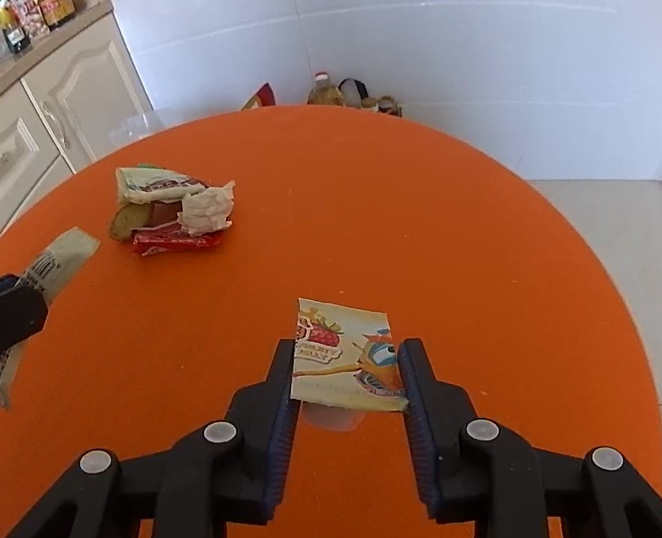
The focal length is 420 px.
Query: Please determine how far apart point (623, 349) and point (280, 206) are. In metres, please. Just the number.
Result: 0.205
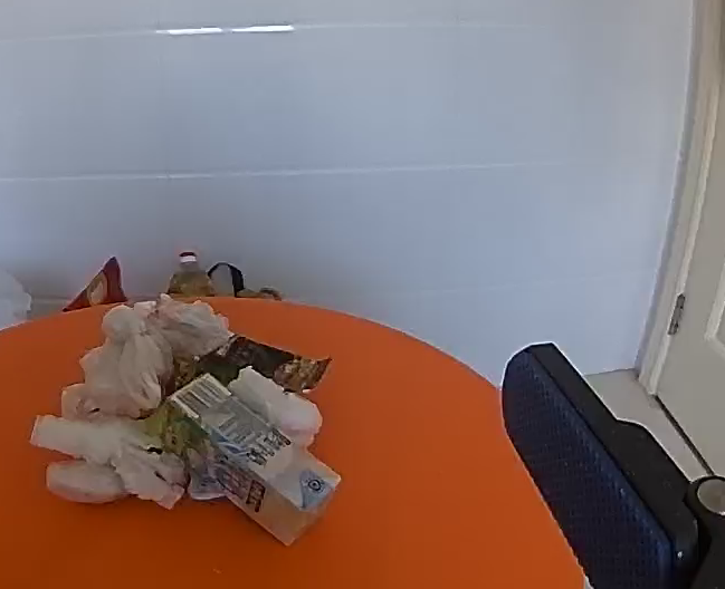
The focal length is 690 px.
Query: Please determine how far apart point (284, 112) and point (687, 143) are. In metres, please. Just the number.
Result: 0.874
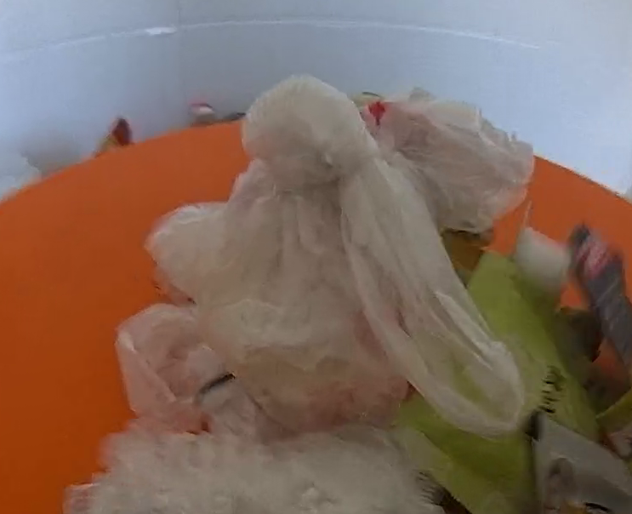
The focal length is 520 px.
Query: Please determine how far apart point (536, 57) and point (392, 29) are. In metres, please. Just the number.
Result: 0.285
